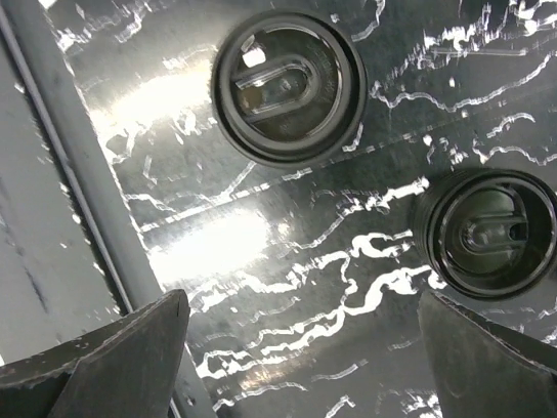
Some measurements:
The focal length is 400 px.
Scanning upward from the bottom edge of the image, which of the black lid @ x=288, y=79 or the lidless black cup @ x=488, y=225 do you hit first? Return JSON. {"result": "the lidless black cup"}
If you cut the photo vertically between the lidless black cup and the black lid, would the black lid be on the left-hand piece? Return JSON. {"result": "yes"}
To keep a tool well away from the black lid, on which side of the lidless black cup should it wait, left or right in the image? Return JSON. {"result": "right"}
